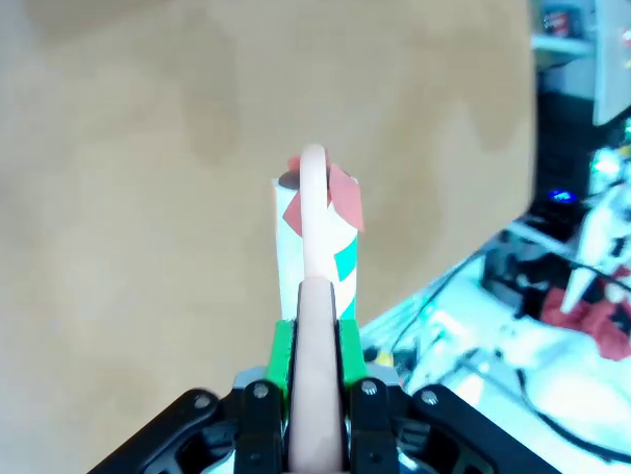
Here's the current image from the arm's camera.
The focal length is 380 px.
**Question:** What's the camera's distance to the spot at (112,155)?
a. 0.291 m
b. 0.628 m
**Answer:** a

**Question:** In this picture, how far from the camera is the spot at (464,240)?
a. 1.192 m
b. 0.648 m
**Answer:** b

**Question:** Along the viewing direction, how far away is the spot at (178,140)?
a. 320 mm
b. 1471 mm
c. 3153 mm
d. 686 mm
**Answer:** a

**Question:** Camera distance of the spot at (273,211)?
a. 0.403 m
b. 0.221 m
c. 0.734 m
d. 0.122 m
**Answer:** a

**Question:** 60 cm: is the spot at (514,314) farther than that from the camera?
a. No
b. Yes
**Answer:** b

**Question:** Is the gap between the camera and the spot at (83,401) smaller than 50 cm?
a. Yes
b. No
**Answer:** a

